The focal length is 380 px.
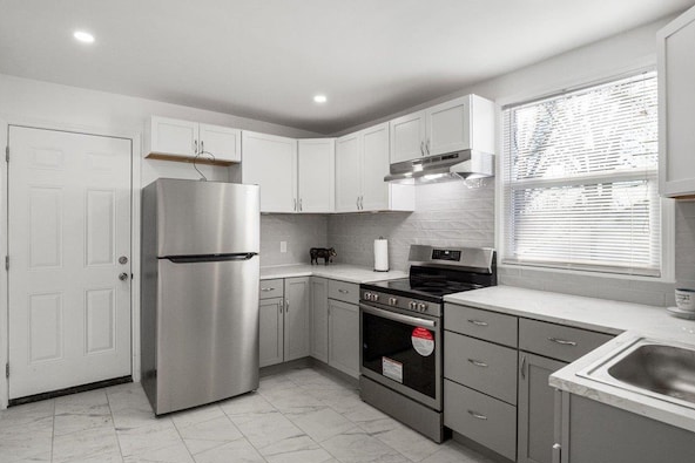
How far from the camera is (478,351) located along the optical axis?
2231 mm

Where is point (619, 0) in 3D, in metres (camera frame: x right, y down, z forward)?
(1.37, -1.17, 1.97)

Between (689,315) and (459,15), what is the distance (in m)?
1.92

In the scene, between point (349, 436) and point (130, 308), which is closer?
point (349, 436)

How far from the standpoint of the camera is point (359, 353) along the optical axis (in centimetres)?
306

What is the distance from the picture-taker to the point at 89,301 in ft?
10.3

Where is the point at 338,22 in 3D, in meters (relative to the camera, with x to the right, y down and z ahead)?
(-0.05, -1.18, 2.17)

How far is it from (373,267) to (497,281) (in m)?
1.34

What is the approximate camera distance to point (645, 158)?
2.24 metres

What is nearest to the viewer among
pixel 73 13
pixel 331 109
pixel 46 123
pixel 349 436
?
pixel 73 13

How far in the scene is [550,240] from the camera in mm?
2671

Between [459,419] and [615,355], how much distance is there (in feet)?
4.05

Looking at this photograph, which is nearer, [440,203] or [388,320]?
[388,320]

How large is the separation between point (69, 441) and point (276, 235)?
2.42 m

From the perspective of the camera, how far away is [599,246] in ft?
8.00

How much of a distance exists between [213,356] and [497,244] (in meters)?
2.31

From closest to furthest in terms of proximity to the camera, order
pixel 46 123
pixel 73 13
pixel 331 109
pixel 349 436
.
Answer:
pixel 73 13 < pixel 349 436 < pixel 46 123 < pixel 331 109

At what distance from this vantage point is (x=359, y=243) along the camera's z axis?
420 cm

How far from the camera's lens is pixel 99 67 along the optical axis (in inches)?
106

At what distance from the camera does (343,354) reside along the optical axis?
329 cm

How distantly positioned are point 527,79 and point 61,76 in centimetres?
347

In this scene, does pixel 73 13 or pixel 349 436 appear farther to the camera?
pixel 349 436

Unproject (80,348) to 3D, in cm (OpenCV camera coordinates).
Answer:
(-220, 97, 309)
